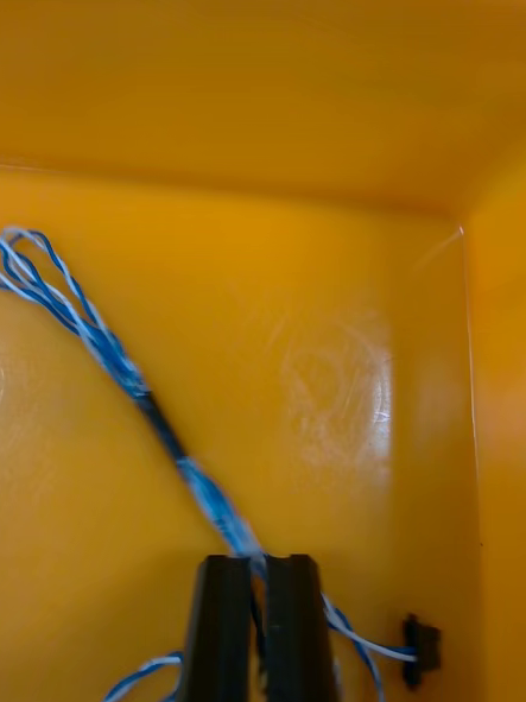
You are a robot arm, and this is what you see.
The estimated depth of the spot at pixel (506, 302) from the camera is 0.122 m.
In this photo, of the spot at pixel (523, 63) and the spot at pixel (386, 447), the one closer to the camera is the spot at pixel (523, 63).
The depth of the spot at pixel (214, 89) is 0.098 m.
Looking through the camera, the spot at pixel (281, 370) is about 0.126 m away.
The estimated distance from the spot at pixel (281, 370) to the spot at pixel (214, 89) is 0.069 m.
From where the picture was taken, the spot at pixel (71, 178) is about 0.125 m away.
